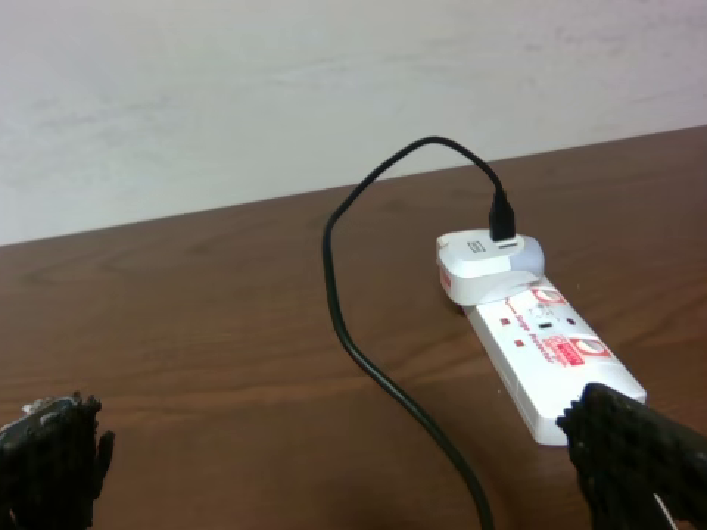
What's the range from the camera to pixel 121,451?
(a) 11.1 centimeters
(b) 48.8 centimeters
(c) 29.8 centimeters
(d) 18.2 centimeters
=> c
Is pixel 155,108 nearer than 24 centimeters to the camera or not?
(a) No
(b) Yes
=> a
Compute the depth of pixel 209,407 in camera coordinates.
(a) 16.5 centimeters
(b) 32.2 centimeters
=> b
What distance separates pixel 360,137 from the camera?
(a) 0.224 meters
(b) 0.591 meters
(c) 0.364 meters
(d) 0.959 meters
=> b
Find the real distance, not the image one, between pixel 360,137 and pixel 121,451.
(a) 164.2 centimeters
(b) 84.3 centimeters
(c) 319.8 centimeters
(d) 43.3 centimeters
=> d
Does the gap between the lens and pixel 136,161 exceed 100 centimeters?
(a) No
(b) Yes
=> a
